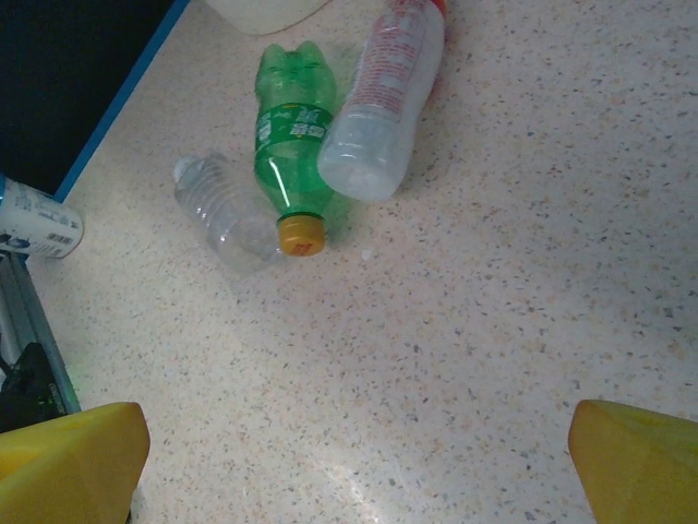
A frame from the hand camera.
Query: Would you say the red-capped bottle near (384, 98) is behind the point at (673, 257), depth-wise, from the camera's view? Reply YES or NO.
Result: YES
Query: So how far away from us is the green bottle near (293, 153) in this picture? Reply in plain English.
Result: Relative to the camera, the green bottle near (293, 153) sits at a depth of 10.8 inches.
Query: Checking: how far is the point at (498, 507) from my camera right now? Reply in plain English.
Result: The distance from the camera to the point at (498, 507) is 8.0 inches.
